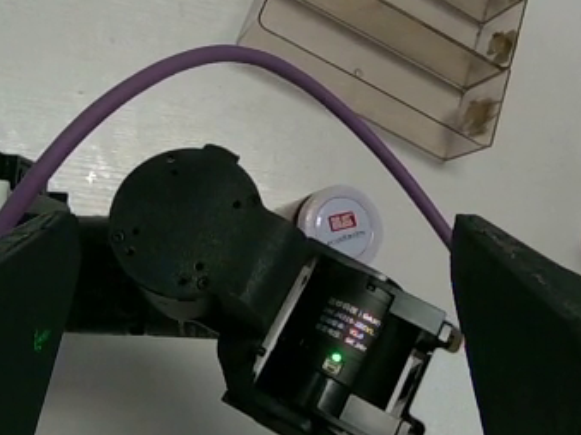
Between the point at <537, 143> and the point at <523, 401>, the nearer to the camera turns out to be the point at <523, 401>.
Between the point at <338, 369> and the point at <460, 81>, the nearer to the camera turns out to be the point at <338, 369>.
Between the point at <556, 141> and the point at <91, 305>, the nearer to the camera turns out to be the point at <91, 305>.
The camera depth at the point at <345, 293> is 0.304 meters.
The 3D distance between the point at <91, 305> and the point at <345, 293> comes to 0.114 meters.
The segment joining the point at <537, 143> and the point at <338, 369> has a length of 0.467 meters.
The estimated distance from the point at <460, 81> to the point at <556, 141> is 0.125 meters.
